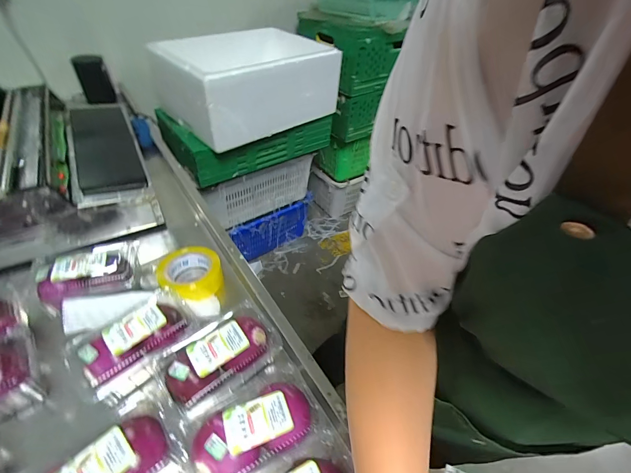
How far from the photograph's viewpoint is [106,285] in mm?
538

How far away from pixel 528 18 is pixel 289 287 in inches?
59.24

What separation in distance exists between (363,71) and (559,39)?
55.67 inches

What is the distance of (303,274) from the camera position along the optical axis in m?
1.65

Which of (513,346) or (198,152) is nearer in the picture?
(513,346)

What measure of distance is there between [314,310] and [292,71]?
3.347 ft

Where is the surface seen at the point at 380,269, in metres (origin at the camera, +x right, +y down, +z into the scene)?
(0.051, 0.026, 0.248)

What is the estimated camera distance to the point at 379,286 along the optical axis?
255 millimetres

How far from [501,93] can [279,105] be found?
105.8cm

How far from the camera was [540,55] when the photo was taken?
0.12 m

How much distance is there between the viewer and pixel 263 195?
56.28 inches

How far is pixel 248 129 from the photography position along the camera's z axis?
3.536 feet

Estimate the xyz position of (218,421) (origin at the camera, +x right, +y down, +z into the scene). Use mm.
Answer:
(-127, 241, 411)

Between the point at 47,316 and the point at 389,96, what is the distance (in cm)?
66.9

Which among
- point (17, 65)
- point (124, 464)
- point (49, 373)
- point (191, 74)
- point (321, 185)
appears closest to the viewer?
point (124, 464)

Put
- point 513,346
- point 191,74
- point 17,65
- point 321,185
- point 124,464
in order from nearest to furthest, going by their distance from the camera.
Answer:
point 513,346
point 124,464
point 191,74
point 17,65
point 321,185

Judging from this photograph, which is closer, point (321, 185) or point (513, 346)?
point (513, 346)

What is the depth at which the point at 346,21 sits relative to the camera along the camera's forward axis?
1.36 m

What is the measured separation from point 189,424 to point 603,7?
0.51 m

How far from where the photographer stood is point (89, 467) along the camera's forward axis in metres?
0.35

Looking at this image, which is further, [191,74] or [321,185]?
[321,185]

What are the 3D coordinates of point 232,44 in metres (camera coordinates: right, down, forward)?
(-0.305, -0.703, 1.150)

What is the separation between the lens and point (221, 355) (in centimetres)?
45.2
